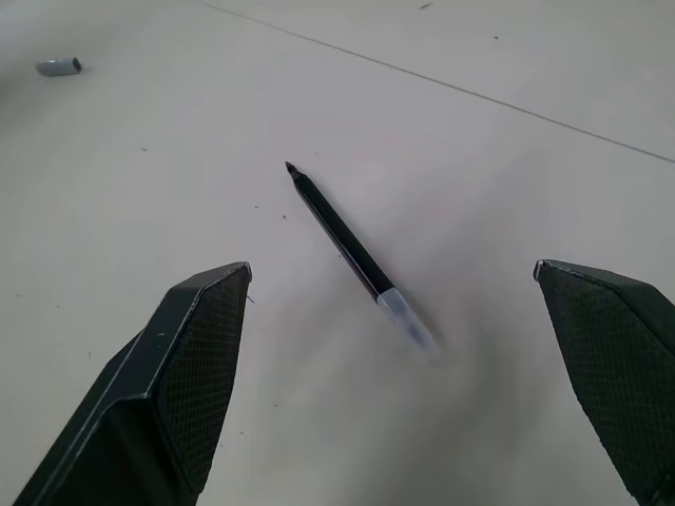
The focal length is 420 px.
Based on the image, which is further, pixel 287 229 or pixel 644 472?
pixel 287 229

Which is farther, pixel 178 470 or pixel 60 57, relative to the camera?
pixel 60 57

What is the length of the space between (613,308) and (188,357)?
7.4 cm

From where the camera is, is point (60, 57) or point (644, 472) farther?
point (60, 57)

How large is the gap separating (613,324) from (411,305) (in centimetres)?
9.2

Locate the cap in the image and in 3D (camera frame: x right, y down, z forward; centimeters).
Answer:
(58, 65), at (-20.6, -14.1, 31.0)

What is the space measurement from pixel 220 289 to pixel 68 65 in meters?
0.322

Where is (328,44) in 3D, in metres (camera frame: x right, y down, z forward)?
(-0.002, -0.141, 0.281)

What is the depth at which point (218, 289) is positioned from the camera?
0.081 meters

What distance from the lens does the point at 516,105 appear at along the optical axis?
0.218 metres

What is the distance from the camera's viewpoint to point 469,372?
144 millimetres

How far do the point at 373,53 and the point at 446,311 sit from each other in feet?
0.613

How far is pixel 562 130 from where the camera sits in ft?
0.672

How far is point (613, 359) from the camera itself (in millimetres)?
74

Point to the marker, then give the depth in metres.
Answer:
(343, 240), 0.176 metres

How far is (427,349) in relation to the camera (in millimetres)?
151

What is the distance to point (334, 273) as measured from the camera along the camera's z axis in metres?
0.178

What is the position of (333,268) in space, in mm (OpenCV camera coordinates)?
(1, 7, 180)

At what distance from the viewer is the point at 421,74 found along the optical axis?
0.809ft
